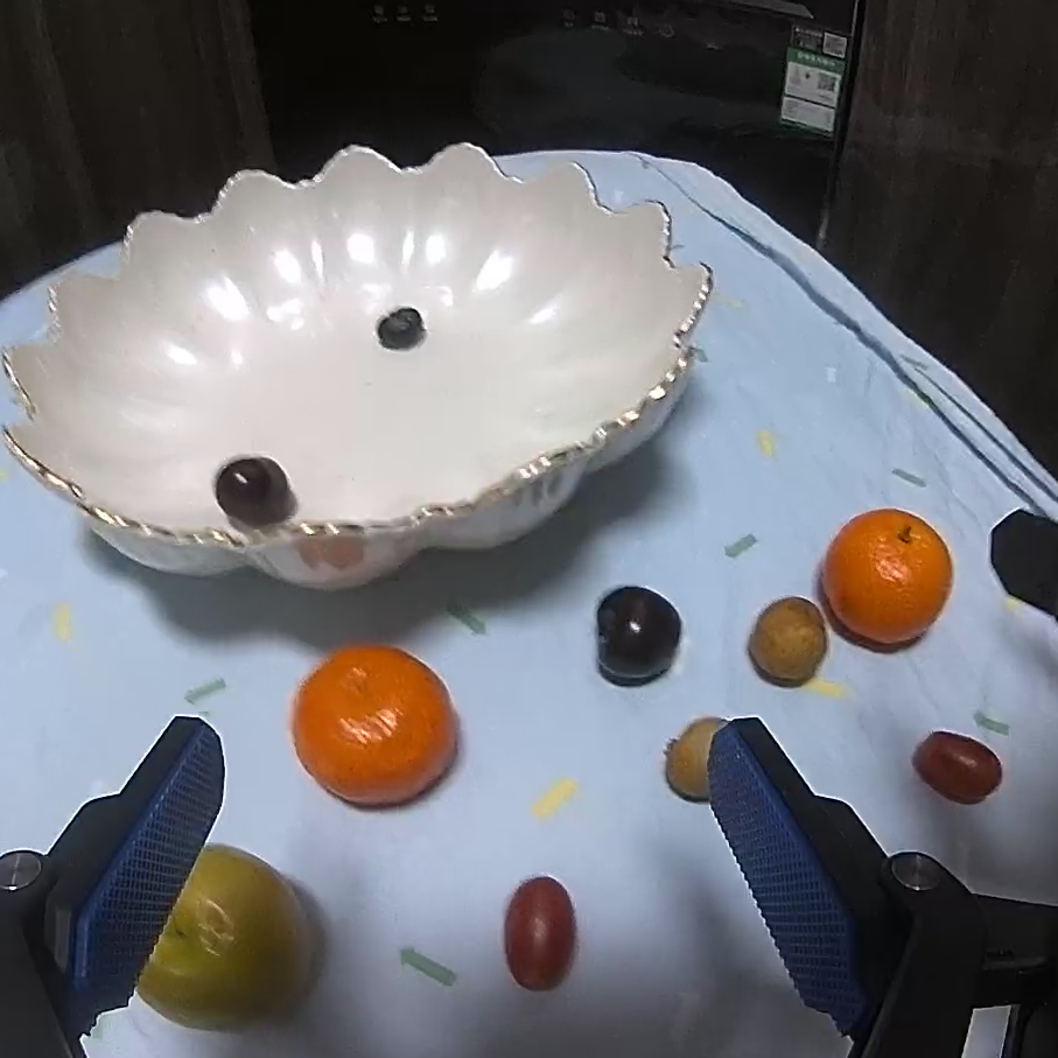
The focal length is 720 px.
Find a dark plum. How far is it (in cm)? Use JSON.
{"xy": [637, 633], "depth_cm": 20.3}
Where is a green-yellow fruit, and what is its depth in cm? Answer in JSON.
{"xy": [230, 937], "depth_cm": 13.2}
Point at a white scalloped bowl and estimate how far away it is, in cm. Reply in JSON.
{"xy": [195, 393], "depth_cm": 31.4}
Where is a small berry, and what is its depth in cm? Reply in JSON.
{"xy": [400, 327], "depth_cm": 31.9}
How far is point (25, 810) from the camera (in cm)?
19.0
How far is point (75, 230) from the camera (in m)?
0.580
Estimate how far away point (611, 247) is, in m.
0.302
